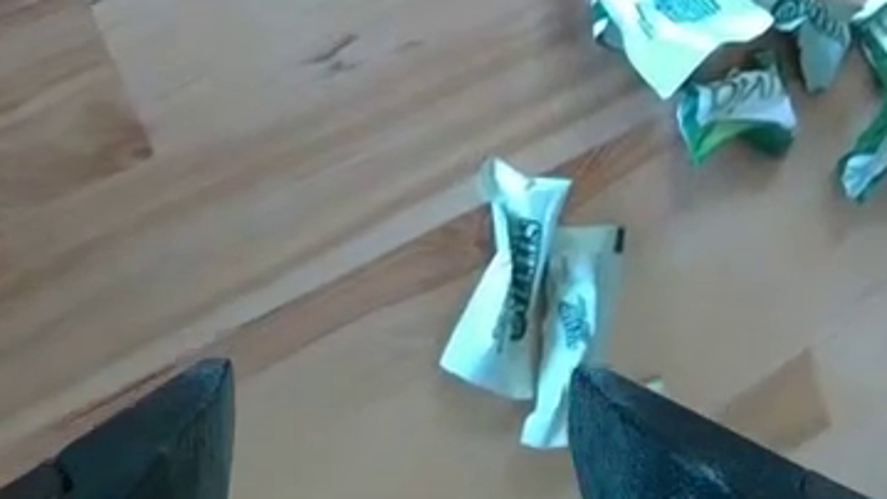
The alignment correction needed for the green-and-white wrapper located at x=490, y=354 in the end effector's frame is 1.1in right and 1.5in down.
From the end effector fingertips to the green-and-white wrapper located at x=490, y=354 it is 4.1in.
